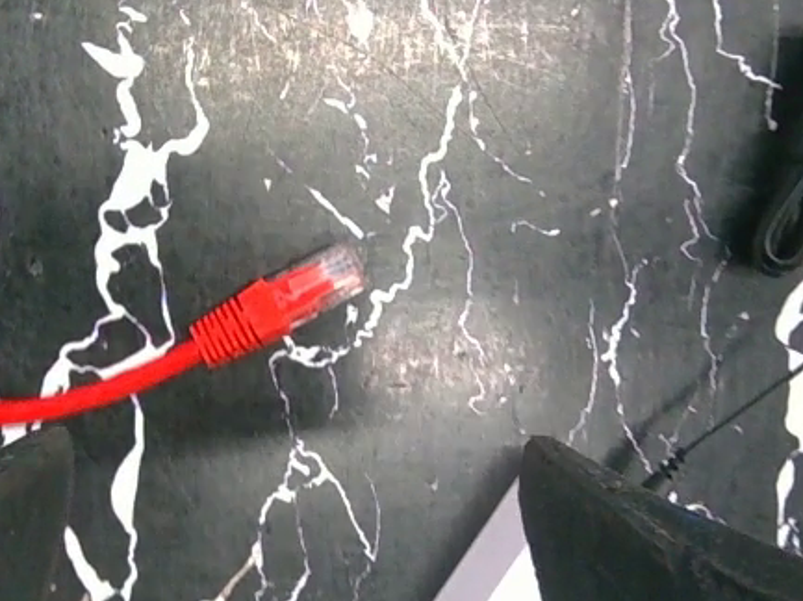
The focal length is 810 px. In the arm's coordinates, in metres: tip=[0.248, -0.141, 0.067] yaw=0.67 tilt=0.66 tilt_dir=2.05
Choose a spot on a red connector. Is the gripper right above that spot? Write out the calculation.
Red connector: pixel (282, 301)
Where the gripper would land: (261, 373)
Gap right in the image ~ 0.005 m
Gap up in the image ~ 0.020 m
Image right, in the arm's axes = (cos(yaw), sin(yaw)) = (cos(0.67), sin(0.67)) = (0.784, 0.621)
Image up, in the arm's axes = (-sin(yaw), cos(yaw)) = (-0.621, 0.784)
Move = gap right * image right + gap up * image up = 0.005 * (0.784, 0.621) + 0.020 * (-0.621, 0.784) = (-0.009, 0.019) m
Goal = tip + move = (0.248, -0.141) + (-0.009, 0.019) = (0.239, -0.122) m
Distance to move = sqrt((-0.009)**2 + 0.019**2) = 0.021 m
Lined up (within 0.02 m)? 0.021 >= 0.02, so no
